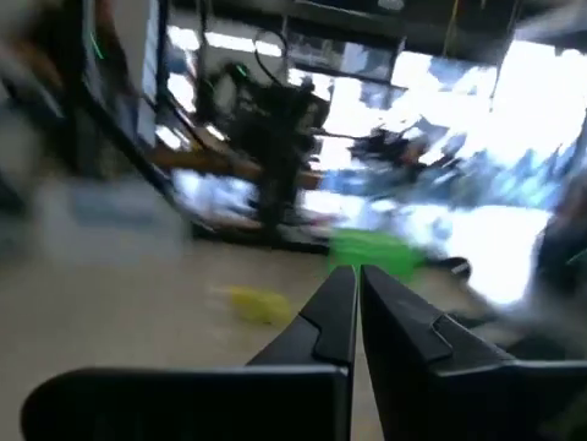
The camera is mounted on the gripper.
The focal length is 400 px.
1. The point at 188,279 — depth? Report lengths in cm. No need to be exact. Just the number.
57
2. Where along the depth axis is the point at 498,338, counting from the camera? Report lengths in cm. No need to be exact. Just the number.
44
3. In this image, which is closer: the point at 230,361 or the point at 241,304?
point at 230,361
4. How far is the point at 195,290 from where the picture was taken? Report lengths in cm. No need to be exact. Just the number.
54
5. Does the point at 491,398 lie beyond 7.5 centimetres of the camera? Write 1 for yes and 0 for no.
0
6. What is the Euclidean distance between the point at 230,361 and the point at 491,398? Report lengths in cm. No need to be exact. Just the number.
39
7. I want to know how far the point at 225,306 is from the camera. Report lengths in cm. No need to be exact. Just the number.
51
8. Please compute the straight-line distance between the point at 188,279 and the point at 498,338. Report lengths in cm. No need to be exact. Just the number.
40
